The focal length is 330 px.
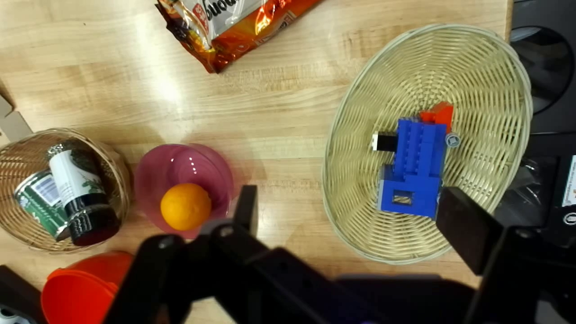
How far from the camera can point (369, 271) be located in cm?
41.0

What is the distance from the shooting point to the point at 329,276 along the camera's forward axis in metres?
0.426

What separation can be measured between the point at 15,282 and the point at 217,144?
18.02 inches

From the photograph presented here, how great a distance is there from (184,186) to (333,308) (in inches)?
13.05

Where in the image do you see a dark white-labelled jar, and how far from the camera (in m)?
[78, 184], 0.378 m

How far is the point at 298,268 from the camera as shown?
3.49 inches

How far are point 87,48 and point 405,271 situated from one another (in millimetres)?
469

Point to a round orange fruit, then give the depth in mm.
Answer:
(185, 206), 362 mm

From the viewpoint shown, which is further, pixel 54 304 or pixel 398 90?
pixel 54 304

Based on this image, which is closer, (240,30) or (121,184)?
(240,30)

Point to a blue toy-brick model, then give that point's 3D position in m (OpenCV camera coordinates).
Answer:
[419, 171], at (0.116, 0.008, 0.293)

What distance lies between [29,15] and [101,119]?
144 millimetres

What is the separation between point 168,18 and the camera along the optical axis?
0.330 metres

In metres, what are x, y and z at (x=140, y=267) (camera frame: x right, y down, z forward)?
(-0.042, 0.030, 0.094)

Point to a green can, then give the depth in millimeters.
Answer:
(43, 202), 393 millimeters

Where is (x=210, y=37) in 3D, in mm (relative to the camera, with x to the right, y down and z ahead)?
(-76, -121, 319)

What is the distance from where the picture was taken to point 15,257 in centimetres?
55.6

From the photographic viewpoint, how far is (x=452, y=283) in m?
0.093

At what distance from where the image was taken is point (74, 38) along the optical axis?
0.400 meters

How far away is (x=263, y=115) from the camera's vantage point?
37.6 cm
